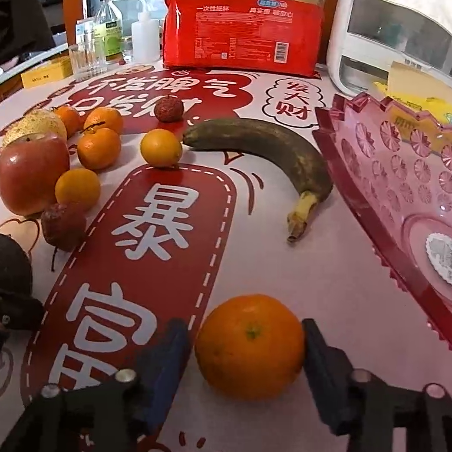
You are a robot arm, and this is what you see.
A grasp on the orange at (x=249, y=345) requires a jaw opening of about 1.7 in.
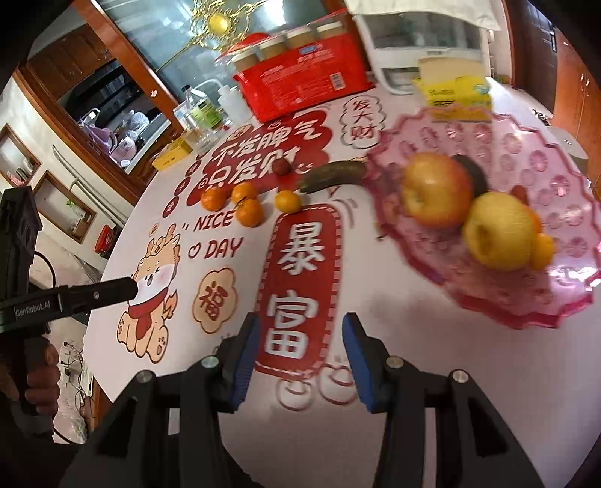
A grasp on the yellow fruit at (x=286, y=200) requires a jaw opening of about 1.3 in.
